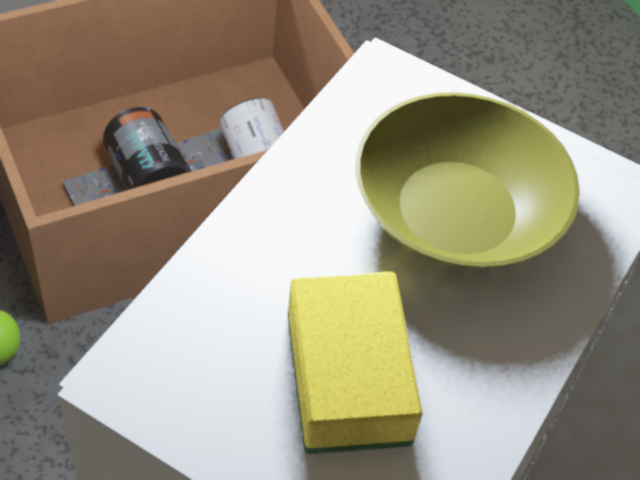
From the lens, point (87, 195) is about 131 cm away.
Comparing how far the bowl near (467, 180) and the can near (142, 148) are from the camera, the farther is the can.
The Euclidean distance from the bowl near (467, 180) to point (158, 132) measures 65 cm.
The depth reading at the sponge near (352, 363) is 57 cm.
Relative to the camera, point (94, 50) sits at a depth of 134 cm.
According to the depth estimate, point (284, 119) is 142 cm from the camera.
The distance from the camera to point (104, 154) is 136 cm.
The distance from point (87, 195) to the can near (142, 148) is 11 cm.
